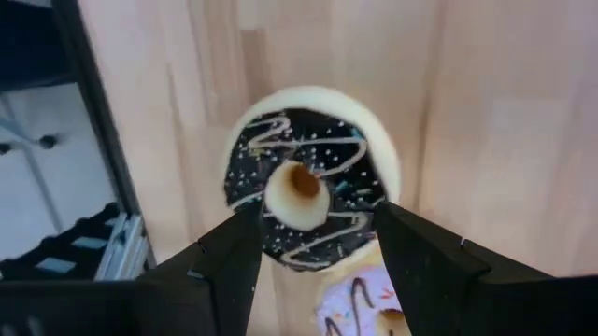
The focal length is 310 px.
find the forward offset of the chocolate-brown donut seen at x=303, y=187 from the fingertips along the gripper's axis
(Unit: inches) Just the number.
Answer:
0.6
